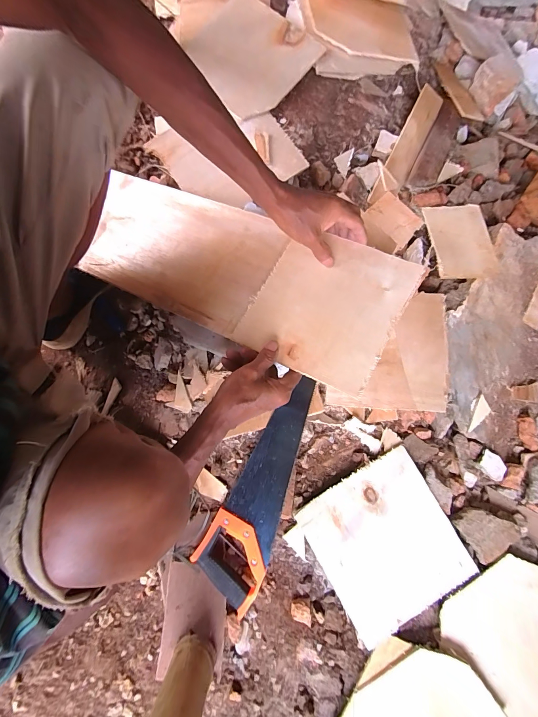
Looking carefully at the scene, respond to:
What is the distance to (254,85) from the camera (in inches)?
24.79

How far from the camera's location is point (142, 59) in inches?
11.23

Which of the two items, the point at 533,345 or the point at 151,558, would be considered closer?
the point at 151,558

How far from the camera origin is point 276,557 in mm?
535

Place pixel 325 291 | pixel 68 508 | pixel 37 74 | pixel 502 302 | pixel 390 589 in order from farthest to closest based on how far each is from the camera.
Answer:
pixel 502 302
pixel 390 589
pixel 325 291
pixel 37 74
pixel 68 508

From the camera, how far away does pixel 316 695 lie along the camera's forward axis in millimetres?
496

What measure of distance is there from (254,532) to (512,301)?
630 millimetres

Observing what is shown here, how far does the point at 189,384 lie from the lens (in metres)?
0.576

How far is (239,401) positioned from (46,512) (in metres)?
0.212

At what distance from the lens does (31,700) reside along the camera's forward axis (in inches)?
20.69

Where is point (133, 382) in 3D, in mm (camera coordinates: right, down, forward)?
(-260, 45, 607)

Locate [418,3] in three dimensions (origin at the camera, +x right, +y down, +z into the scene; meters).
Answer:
(0.364, -0.863, 0.771)

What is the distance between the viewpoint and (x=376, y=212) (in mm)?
635

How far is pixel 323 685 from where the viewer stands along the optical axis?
0.495 meters

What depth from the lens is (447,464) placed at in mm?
551

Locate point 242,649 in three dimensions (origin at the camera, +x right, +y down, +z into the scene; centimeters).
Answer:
(-4.4, 47.6, 51.9)

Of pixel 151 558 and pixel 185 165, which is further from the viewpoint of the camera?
pixel 185 165

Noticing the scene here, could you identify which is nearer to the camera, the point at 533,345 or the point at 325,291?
the point at 325,291

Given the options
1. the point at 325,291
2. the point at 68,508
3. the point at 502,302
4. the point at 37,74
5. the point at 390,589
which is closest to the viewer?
the point at 68,508

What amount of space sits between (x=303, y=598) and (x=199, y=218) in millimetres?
653

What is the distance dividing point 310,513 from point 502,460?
34.0cm

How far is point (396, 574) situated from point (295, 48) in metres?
0.965

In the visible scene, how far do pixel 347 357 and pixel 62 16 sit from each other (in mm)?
415
